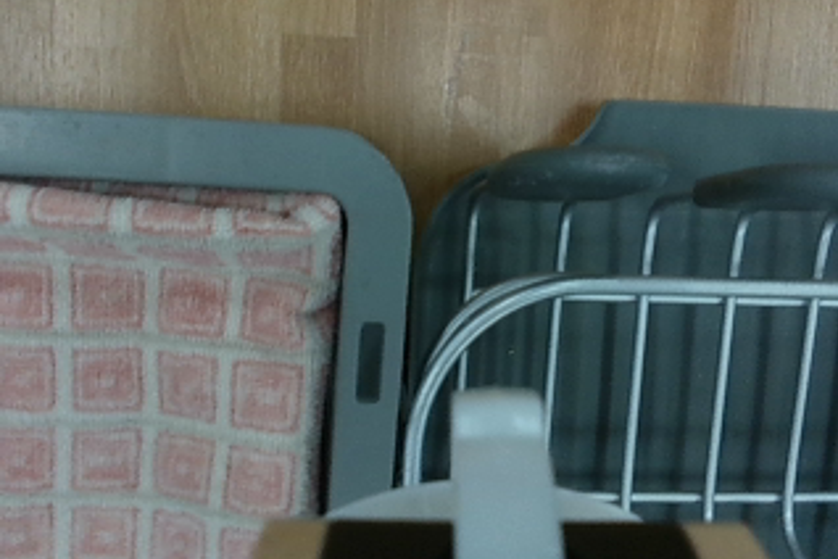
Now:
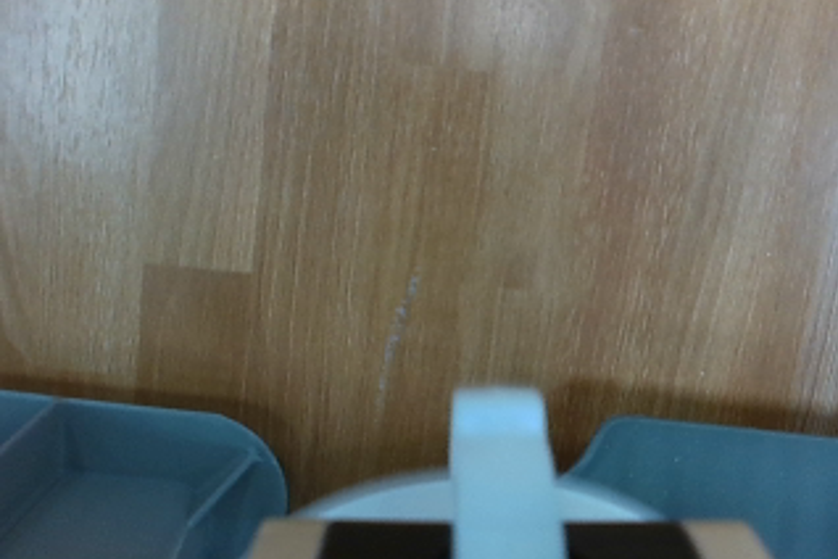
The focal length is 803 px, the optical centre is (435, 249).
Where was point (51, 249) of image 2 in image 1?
[217, 27]
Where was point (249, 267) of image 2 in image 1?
[352, 33]
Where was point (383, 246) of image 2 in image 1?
[443, 11]
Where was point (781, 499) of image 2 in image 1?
[726, 152]
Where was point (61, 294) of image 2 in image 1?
[226, 60]
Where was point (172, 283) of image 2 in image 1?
[301, 48]
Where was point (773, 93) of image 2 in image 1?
out of view
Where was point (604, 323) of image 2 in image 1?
[597, 56]
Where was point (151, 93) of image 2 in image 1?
out of view
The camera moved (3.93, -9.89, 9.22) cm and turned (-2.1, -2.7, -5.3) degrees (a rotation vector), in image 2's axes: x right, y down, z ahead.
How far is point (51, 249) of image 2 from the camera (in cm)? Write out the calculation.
Same point in image 1: (217, 27)
Lens distortion: small
Corrected for the turn = (217, 27) rotated by (2.1, 2.7, 5.3) degrees = (278, -20)
Disparity in y = -20 - 249 = -269 px
Pixels from centre = -20 - 249 = -269 px
Depth = (focal length * move down - pixels from centre * move ahead) / disparity = (803 * (-9.89) - (-269) * 9.22) / (-269) = (-7941.67 - (-2480.18)) / (-269) = -5461.49 / (-269) = 20.3 cm
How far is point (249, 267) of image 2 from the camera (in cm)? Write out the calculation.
Same point in image 1: (352, 33)
Lens distortion: small
Corrected for the turn = (352, 33) rotated by (2.1, 2.7, 5.3) degrees = (411, -3)
Disparity in y = -3 - 267 = -270 px
Pixels from centre = -3 - 249 = -252 px
Depth = (focal length * move down - pixels from centre * move ahead) / disparity = (803 * (-9.89) - (-252) * 9.22) / (-270) = (-7941.67 - (-2323.44)) / (-270) = -5618.23 / (-270) = 20.8 cm
